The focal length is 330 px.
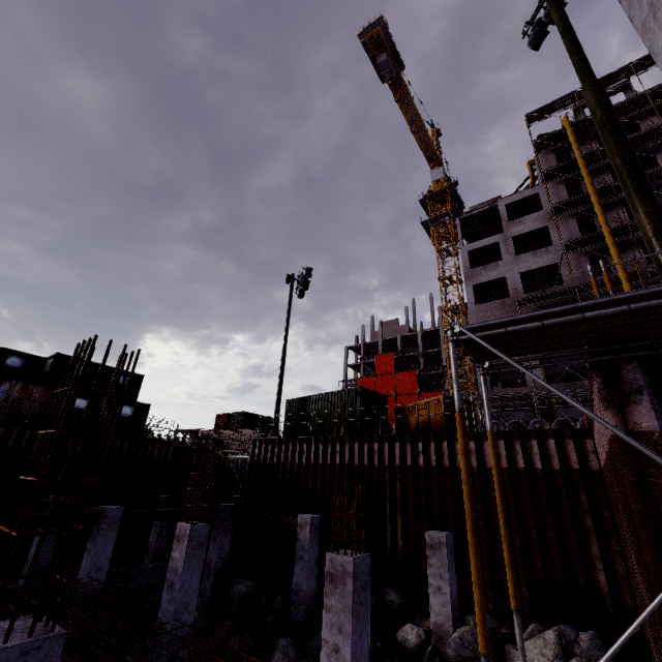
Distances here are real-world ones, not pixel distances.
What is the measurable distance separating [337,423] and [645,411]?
1446cm

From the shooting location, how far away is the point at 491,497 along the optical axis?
1131cm

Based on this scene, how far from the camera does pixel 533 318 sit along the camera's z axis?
12.2ft

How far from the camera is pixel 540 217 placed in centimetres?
3011

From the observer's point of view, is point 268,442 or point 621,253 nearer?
point 268,442

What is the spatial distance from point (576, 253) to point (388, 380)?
35790 mm

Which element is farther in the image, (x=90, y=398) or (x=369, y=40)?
(x=369, y=40)

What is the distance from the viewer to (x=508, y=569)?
4.07 meters

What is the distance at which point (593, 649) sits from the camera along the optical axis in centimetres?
670

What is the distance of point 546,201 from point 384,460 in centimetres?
2957

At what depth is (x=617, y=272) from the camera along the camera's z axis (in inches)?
988

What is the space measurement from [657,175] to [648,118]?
6924 millimetres

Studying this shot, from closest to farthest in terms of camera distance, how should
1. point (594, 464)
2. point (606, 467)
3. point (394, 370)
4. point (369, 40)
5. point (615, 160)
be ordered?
point (615, 160) → point (606, 467) → point (594, 464) → point (369, 40) → point (394, 370)

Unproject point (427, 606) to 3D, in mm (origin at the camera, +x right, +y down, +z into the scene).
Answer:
(3285, 9363, 11242)

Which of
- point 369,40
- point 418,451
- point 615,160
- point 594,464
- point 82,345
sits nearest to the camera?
point 82,345

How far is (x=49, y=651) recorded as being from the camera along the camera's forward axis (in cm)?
261

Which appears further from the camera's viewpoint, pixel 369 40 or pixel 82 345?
pixel 369 40

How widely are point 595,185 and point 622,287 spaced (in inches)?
392

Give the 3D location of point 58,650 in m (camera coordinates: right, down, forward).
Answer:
(-2.18, 2.56, 2.65)

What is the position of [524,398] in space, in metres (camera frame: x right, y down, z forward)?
(14.48, 5.06, 24.72)

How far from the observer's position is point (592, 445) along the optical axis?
1025 cm

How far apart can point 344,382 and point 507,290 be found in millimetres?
38792

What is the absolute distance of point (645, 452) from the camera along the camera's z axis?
2664mm
